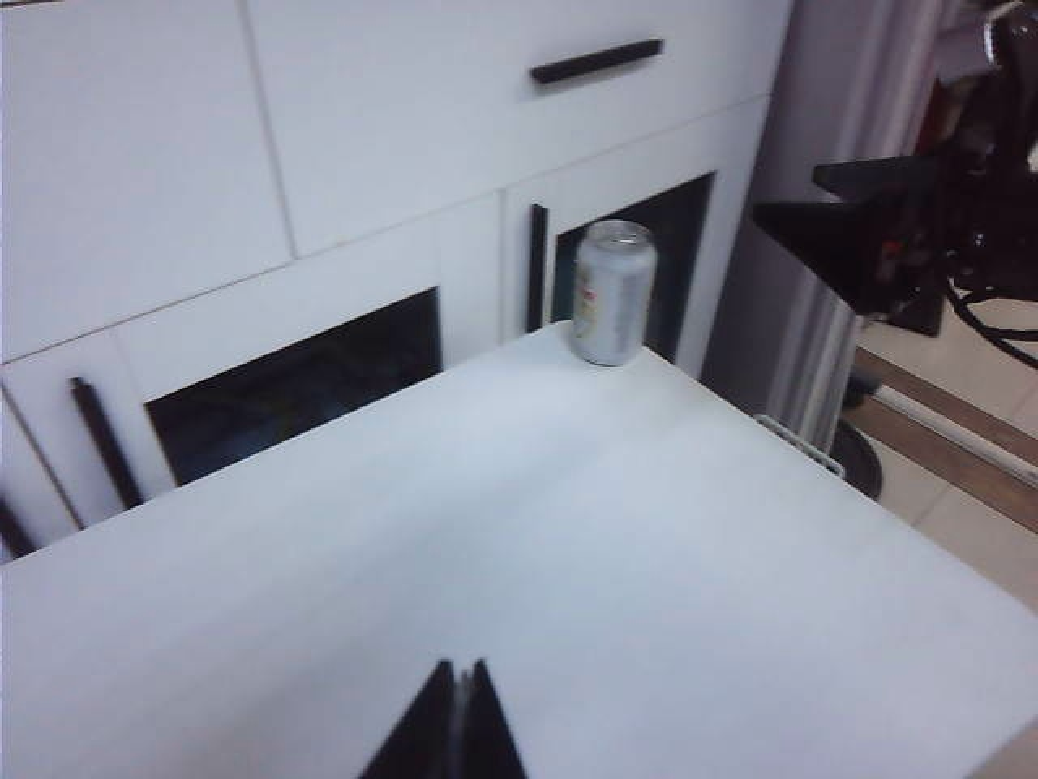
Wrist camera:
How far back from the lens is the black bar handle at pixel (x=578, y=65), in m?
About 0.612 m
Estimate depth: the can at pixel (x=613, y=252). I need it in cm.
About 58.7 cm
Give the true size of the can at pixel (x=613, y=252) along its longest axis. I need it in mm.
About 124 mm
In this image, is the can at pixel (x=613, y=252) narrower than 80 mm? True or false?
True
